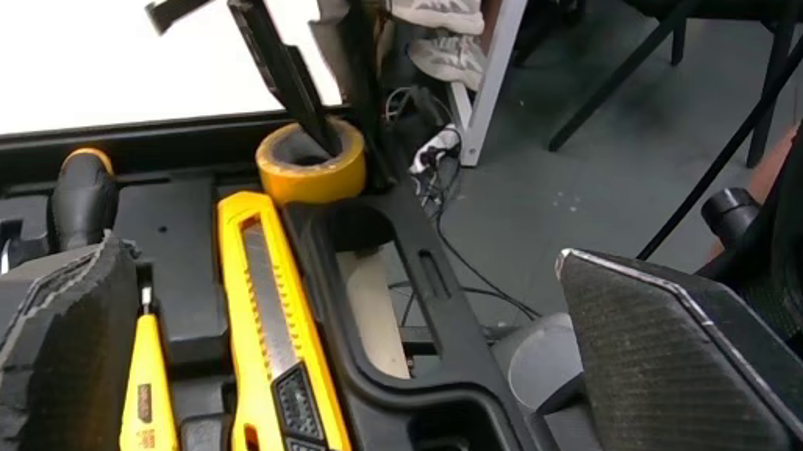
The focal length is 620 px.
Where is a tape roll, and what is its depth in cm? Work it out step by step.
Pixel: (299, 170)
Opposite edges: (260, 169), (364, 156)
Size in the image = sqrt((364 - 260)^2 + (169 - 156)^2) = 105 px
Physical size ≈ 4.3 cm
Depth = focal length * physical size / size in the image = 620 * 4.3 / 105 = 25.4 cm
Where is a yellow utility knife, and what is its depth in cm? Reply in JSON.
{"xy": [291, 448], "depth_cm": 18.2}
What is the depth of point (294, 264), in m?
0.23
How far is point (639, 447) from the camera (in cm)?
8.0
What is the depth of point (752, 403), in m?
0.06
